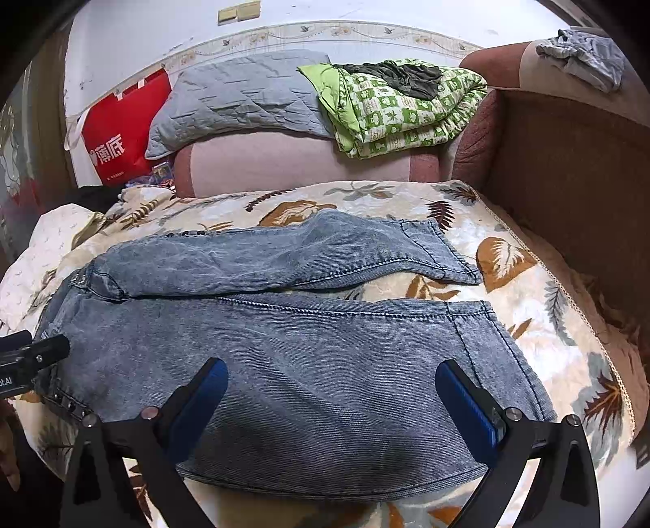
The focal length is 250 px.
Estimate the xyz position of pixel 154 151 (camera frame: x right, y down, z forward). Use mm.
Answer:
(-536, -413, 544)

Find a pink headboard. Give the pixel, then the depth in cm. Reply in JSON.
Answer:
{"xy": [293, 163], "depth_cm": 58.8}

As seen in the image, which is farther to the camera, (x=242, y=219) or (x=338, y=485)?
(x=242, y=219)

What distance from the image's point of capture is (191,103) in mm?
490

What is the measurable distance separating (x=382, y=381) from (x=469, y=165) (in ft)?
2.212

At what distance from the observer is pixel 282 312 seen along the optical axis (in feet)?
0.799

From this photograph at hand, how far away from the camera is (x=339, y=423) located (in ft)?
0.513

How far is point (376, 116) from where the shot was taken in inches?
18.06

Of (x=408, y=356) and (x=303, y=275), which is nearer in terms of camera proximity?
(x=408, y=356)

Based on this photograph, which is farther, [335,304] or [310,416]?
[335,304]

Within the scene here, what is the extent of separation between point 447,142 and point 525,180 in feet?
0.785

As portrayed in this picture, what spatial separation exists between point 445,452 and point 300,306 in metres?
0.184

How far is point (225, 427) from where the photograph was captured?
15.1cm

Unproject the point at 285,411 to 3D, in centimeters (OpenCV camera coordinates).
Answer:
(-3.2, 9.1, 16.3)

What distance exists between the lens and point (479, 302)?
0.239 metres

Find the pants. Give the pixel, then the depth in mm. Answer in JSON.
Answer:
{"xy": [284, 358], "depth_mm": 203}

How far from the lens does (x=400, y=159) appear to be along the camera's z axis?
57.5 centimetres

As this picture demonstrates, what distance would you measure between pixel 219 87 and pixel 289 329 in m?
0.713

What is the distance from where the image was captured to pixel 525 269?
0.915 ft
